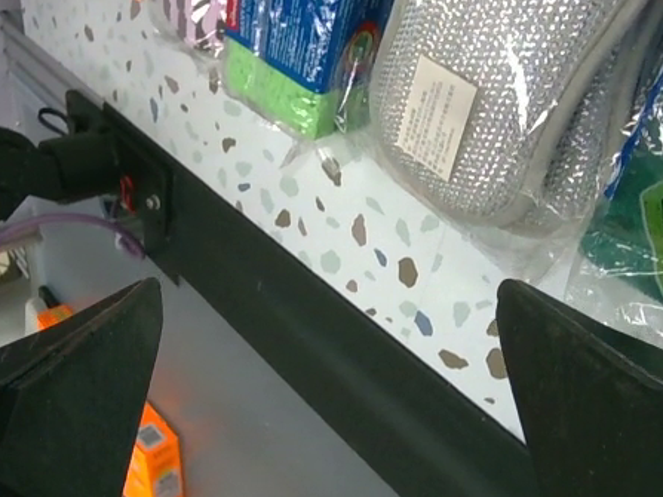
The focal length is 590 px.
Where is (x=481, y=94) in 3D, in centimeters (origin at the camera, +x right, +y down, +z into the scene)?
(5.3, -5.4, 20.2)

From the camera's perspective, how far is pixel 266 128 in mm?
394

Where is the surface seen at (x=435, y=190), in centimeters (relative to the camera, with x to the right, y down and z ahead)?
(4.2, -2.4, 23.6)

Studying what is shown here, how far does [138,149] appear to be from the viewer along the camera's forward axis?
0.522m

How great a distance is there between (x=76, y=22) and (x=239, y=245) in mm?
296

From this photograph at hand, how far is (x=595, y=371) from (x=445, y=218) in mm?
154

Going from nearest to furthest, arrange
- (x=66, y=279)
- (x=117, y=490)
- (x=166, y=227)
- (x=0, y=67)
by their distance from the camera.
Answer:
1. (x=117, y=490)
2. (x=166, y=227)
3. (x=0, y=67)
4. (x=66, y=279)

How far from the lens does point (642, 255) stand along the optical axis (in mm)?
179

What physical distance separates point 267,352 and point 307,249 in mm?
116

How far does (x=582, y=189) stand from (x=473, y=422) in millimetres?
187

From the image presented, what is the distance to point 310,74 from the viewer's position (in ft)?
0.833

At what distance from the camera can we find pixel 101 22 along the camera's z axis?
517 mm

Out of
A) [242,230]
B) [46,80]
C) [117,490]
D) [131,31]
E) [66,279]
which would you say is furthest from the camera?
[66,279]

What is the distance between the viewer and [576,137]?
0.626 feet

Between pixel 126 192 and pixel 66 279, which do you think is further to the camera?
pixel 66 279

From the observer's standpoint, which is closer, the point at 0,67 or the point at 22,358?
the point at 22,358

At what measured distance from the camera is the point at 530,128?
195 mm

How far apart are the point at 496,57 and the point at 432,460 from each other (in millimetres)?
267

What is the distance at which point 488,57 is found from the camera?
196mm

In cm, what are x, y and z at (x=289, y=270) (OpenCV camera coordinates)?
(-3.0, 1.6, 42.2)

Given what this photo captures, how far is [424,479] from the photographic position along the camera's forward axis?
1.256 feet

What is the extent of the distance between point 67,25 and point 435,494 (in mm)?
541

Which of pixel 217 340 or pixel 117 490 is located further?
pixel 217 340
